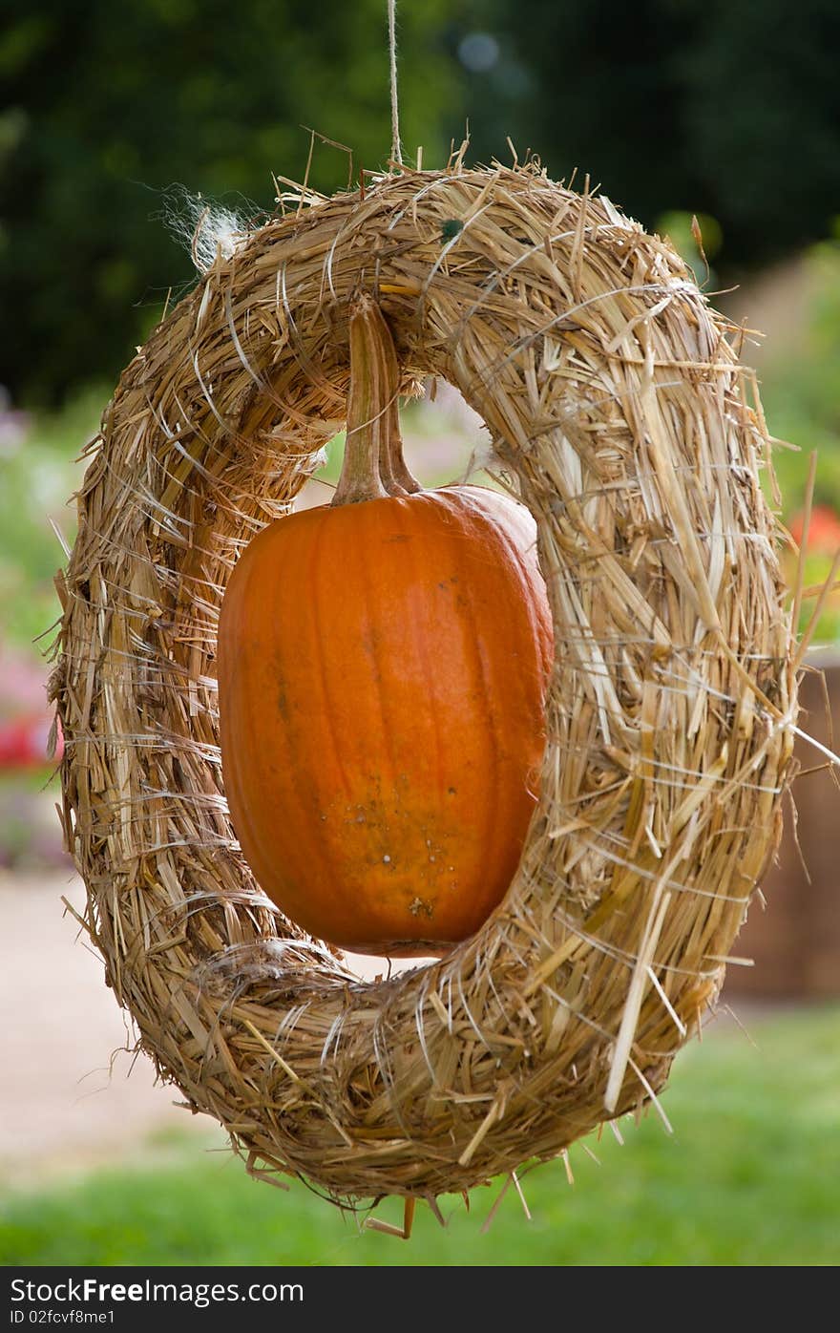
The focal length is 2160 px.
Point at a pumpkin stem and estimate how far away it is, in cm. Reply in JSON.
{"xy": [372, 413], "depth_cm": 97.5}
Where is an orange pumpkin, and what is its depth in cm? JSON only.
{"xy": [384, 689], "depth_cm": 93.8}
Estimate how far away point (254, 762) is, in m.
0.971
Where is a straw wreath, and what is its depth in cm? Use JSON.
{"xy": [621, 683], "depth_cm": 85.5}
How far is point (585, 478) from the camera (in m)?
0.868
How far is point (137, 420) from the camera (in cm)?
103.6
